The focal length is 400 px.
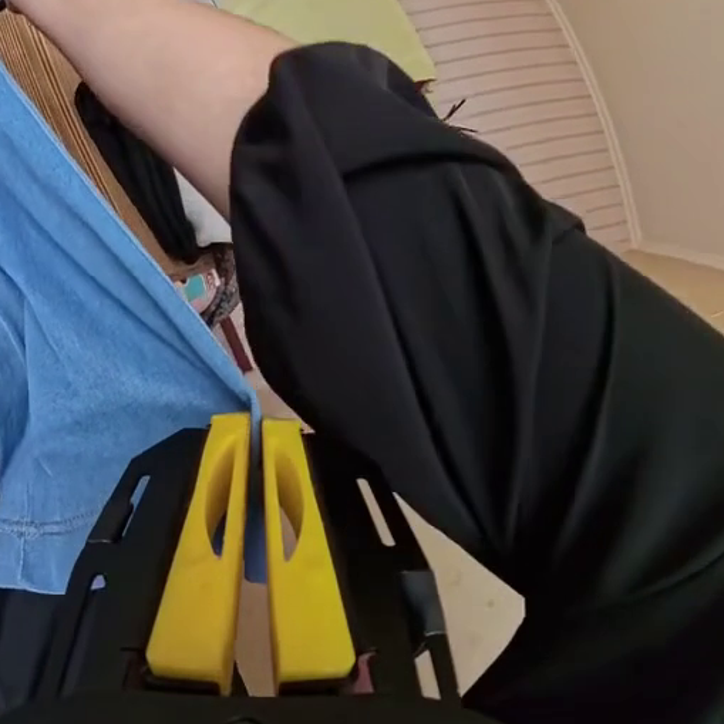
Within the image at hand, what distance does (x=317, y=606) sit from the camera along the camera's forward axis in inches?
2.55

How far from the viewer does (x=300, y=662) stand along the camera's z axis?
54 mm

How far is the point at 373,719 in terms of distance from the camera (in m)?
0.043

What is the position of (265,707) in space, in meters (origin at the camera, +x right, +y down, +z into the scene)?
(-0.011, 0.048, 0.041)

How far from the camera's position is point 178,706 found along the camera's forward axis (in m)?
0.038

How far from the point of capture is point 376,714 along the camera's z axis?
4.3 cm

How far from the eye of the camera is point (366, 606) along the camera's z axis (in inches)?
2.62

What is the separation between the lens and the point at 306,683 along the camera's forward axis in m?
0.053

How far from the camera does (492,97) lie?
8.113ft

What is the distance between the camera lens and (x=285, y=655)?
0.181 feet

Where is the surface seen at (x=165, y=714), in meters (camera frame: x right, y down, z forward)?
(-0.024, 0.048, 0.036)
